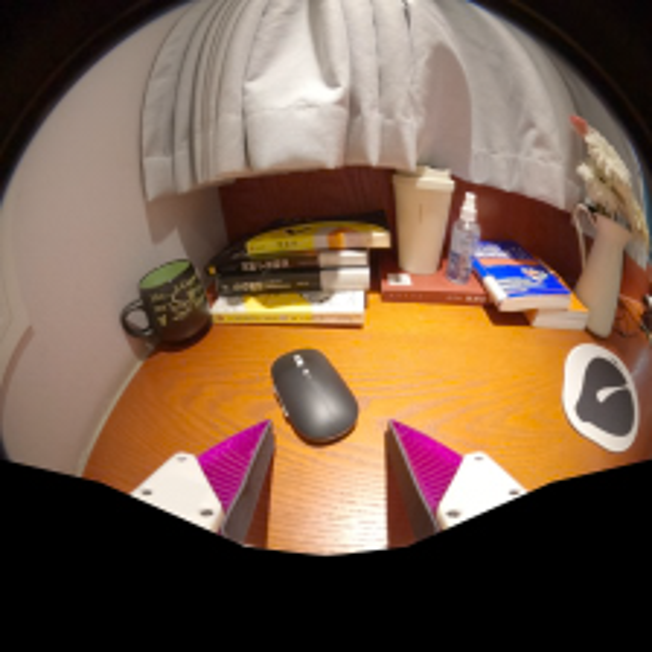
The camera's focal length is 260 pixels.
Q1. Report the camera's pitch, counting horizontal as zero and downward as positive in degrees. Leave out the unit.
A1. 37

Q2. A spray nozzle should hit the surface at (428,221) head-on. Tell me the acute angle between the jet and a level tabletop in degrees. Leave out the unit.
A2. 6

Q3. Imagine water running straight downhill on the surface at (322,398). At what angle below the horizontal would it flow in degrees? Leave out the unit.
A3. 14

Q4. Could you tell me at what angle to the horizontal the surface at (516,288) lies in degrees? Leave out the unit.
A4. 8

